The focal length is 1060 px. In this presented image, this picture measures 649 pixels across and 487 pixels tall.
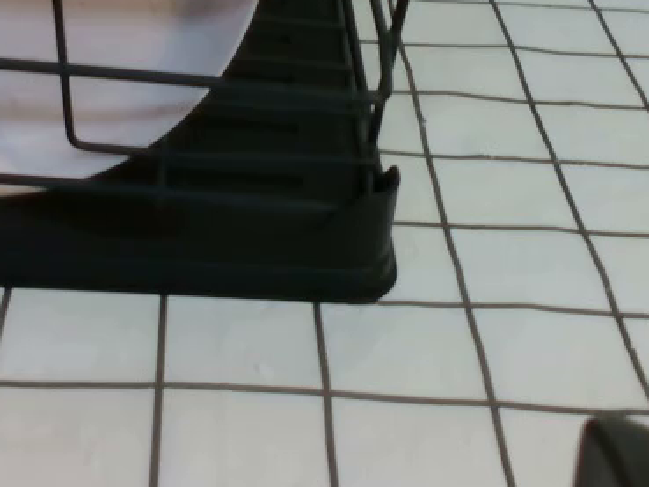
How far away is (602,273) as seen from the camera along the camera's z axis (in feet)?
1.292

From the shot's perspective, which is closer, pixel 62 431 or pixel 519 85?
pixel 62 431

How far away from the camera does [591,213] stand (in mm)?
419

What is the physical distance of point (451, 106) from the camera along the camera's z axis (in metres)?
0.456

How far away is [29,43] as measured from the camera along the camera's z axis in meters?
0.337

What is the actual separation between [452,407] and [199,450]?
80 mm

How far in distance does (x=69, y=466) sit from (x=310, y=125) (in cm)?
15.9

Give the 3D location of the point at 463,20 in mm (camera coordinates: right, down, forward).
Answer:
(65, -106, 507)

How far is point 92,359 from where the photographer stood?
0.321 meters

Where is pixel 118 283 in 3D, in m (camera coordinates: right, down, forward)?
(-0.066, 0.013, 0.340)

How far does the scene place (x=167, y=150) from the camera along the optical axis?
35.0 centimetres

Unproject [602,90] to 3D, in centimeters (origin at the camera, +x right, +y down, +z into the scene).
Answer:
(12.2, -6.8, 48.3)

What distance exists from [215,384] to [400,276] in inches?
3.25

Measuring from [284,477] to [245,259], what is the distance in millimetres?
74

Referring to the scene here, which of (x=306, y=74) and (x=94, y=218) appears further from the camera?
(x=306, y=74)

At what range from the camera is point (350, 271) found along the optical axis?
0.350 metres

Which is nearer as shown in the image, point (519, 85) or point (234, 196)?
point (234, 196)

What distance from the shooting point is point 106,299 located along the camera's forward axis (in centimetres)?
33.9

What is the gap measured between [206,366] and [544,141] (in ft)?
0.633

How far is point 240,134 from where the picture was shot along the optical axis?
38.5 cm

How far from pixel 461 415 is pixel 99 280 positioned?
0.395 ft
